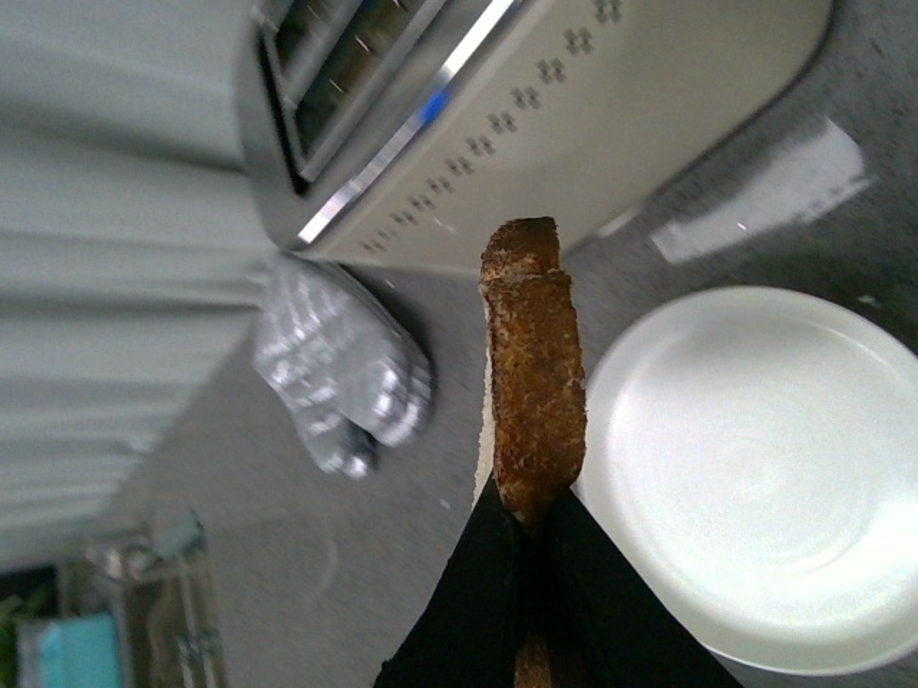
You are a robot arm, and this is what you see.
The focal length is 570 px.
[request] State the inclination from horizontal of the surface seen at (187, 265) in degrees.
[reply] 86
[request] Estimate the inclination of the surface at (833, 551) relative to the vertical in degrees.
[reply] 89
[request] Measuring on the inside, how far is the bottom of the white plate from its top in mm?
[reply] 14
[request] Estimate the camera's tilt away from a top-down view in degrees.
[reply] 47
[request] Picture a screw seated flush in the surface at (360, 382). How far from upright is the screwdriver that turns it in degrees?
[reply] 8
